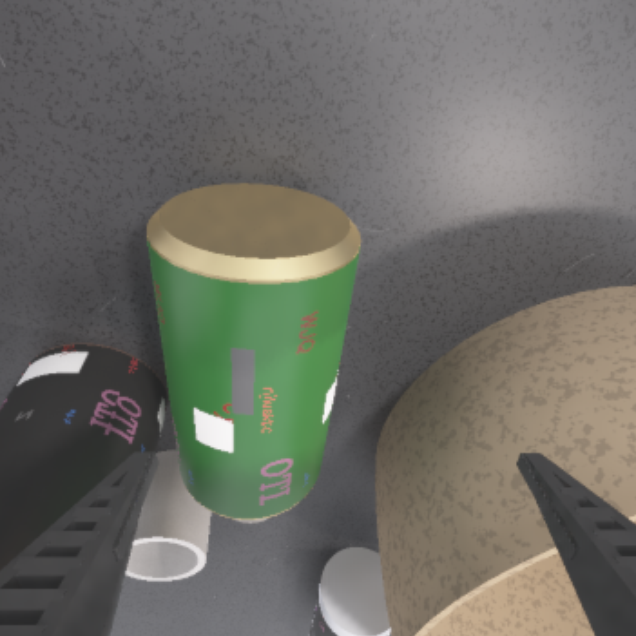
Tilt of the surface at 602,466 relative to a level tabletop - 88 deg
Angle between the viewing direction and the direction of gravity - 36 deg
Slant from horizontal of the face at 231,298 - 11 deg
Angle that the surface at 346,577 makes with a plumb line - 0 deg
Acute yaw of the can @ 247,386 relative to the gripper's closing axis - 86 deg
